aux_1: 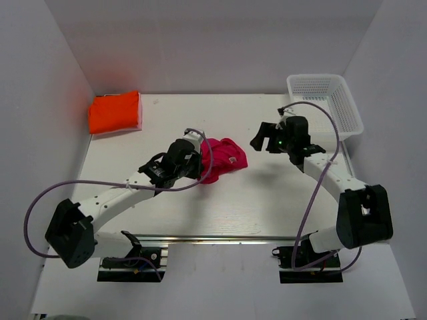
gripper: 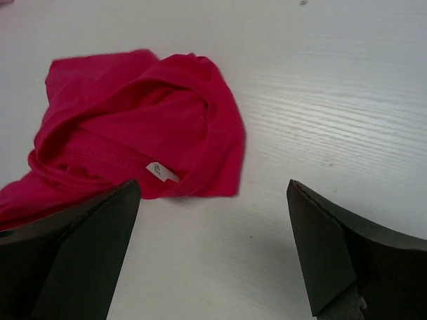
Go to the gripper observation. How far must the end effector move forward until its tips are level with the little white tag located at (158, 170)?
The little white tag located at (158, 170): 7.5 centimetres.
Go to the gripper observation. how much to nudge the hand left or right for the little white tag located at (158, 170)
About 5.9 centimetres to the left.
